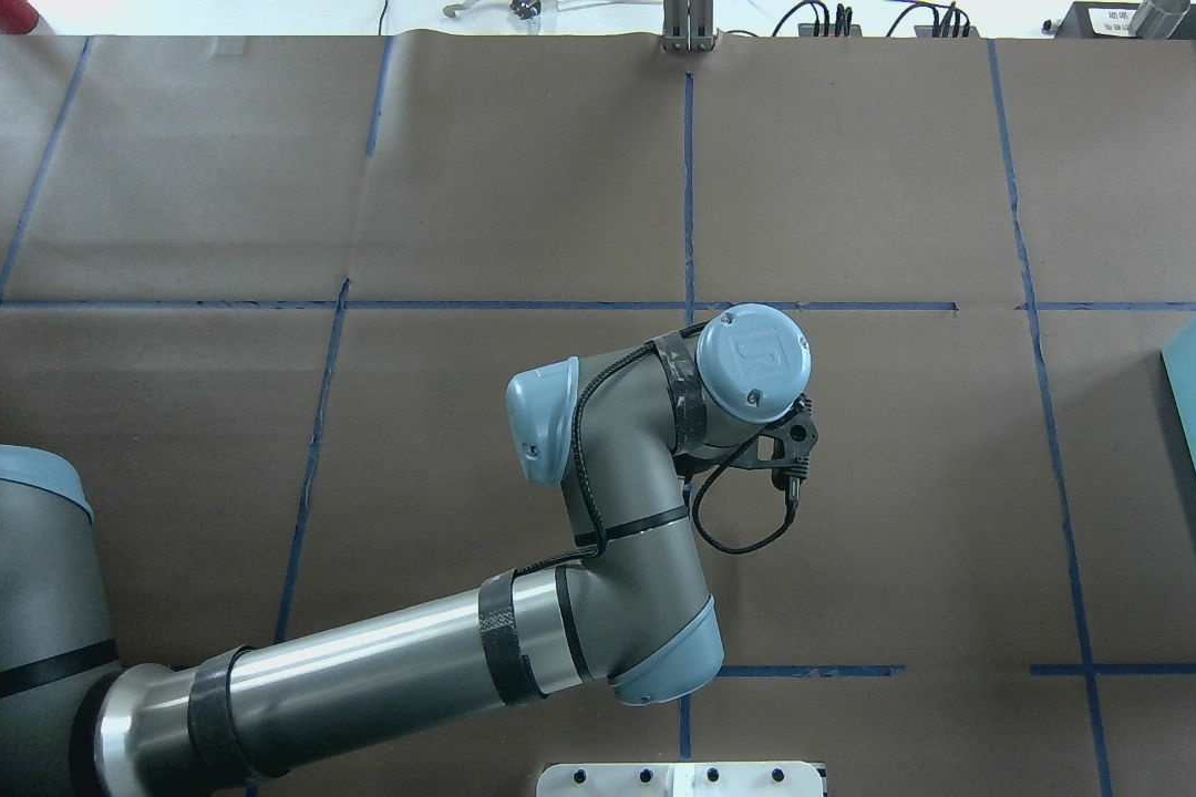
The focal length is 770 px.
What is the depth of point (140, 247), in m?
0.924
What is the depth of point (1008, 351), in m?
0.886
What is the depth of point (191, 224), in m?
0.931
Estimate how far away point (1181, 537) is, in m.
0.807
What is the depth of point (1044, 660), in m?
0.763
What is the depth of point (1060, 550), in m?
0.799
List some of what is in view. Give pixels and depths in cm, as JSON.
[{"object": "red cylinder bottle", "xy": [11, 17], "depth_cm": 114.1}, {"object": "aluminium frame post", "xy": [687, 24], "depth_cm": 99.1}]
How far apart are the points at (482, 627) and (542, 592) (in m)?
0.039
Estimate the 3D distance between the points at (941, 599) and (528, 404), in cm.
51.1
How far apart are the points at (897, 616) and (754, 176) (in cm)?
54.8
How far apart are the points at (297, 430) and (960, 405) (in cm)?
72.4
